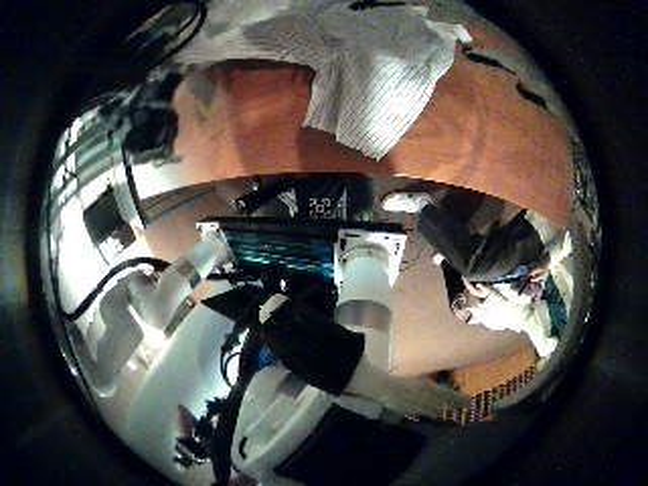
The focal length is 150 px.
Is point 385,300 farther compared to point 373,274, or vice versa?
point 373,274

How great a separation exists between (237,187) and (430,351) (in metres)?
3.419

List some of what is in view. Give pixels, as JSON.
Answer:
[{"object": "garment", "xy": [375, 71]}, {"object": "table", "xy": [497, 142]}]

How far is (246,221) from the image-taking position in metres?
0.372

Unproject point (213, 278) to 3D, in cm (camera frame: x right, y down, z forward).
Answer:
(-34.1, 12.8, 42.8)

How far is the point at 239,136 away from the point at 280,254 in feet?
0.910

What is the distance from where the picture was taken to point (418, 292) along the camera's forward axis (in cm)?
121.3

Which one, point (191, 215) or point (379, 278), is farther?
point (191, 215)

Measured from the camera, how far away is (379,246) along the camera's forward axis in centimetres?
28.3

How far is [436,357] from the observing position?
71.91 inches

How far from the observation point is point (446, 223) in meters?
0.548

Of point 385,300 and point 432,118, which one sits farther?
point 385,300

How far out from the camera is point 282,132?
18.0cm

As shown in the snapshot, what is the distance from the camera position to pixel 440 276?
105.7 cm

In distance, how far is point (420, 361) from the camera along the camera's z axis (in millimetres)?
2015

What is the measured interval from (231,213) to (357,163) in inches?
57.97

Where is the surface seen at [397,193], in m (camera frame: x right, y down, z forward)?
(0.462, -0.268, 0.812)

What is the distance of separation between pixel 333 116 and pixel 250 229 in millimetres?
324
